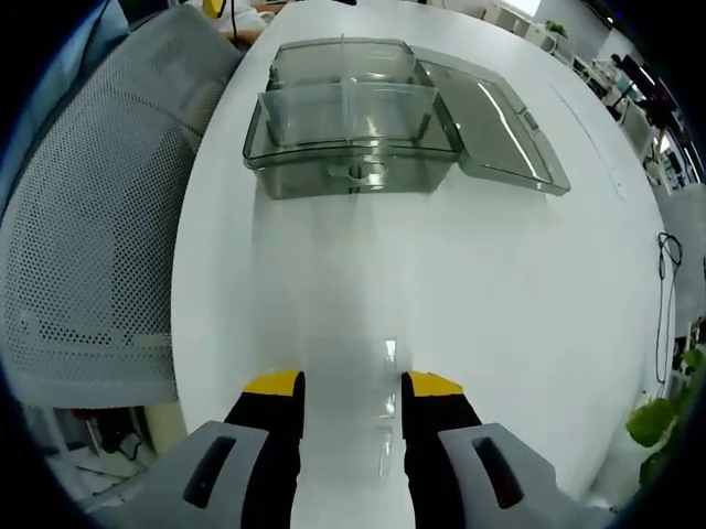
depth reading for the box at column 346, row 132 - 15.2 centimetres
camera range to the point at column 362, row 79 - 17.5 centimetres
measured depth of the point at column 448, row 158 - 10.2 centimetres
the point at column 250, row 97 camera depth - 17.2 centimetres
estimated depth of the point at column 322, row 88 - 10.5 centimetres
